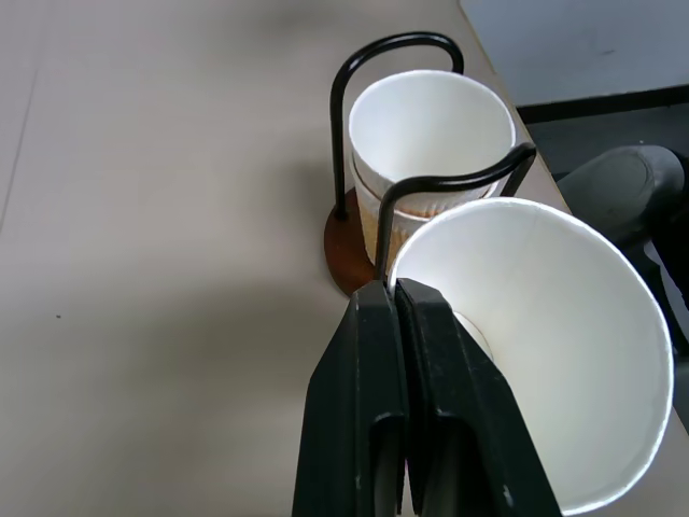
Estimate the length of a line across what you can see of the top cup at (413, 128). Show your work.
Actual span ≈ 7.2 cm
Edges: (353, 145), (504, 105)
Span in pixels = √((504 − 353)² + (145 − 105)²) = 156 px
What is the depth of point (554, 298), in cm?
13.7
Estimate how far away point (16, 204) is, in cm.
30.7
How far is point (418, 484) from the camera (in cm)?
6.7
